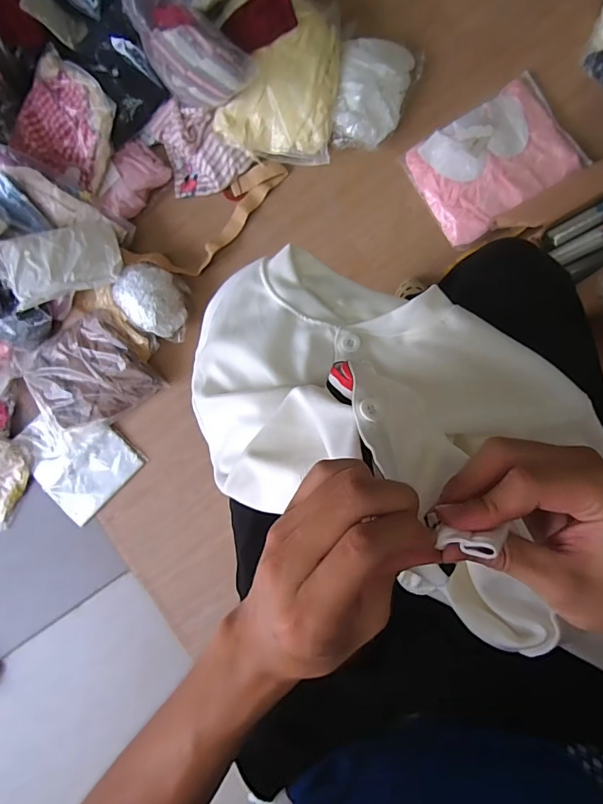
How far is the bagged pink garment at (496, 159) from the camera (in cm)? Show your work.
Opposite edges: (426, 205), (555, 117)
Real size ≈ 33.1 cm
Apparent size = √((555 - 426)² + (205 - 117)²) = 156 px
Focal length ≈ 440 px
Distance from the camera = focal length · real size / apparent size = 440 · 33.1 / 156 = 93.4 cm
